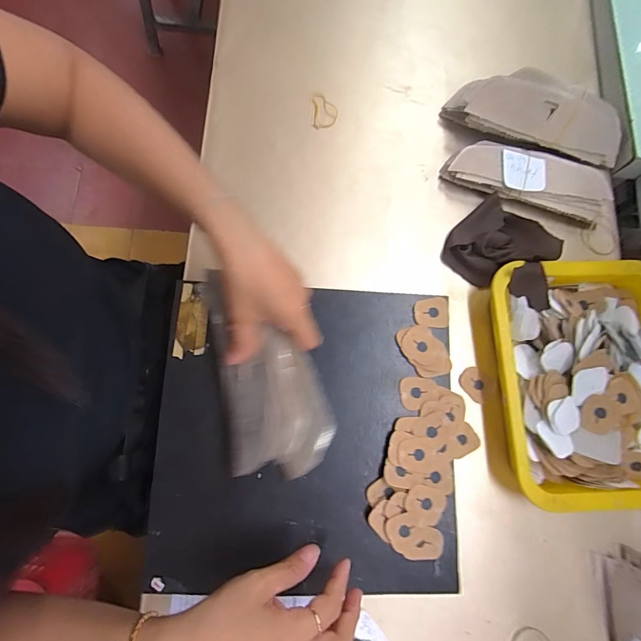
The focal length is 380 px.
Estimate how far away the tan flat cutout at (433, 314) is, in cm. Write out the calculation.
Edge pixels: (413, 312), (448, 312)
True size ≈ 3.9 cm
Size in pixels = 448 − 413 = 35 px
Distance from the camera = focal length × true size ÷ size in pixels = 380 × 3.9 ÷ 35 = 42.3 cm
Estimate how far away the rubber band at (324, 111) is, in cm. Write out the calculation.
Edge pixels: (319, 93), (319, 130)
True size ≈ 4.8 cm
Size in pixels = 130 − 93 = 37 px
Distance from the camera = focal length × true size ÷ size in pixels = 380 × 4.8 ÷ 37 = 49.3 cm
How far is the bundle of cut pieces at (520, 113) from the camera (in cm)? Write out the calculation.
Edge pixels: (454, 92), (620, 148)
True size ≈ 21.7 cm
Size in pixels = √((620 − 454)² + (148 − 92)²) = 175 px
Distance from the camera = focal length × true size ÷ size in pixels = 380 × 21.7 ÷ 175 = 47.1 cm
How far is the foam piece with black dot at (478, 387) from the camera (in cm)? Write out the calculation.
Edge pixels: (463, 370), (486, 399)
True size ≈ 4.2 cm
Size in pixels = √((486 − 463)² + (399 − 370)²) = 37 px
Distance from the camera = focal length × true size ÷ size in pixels = 380 × 4.2 ÷ 37 = 43.1 cm
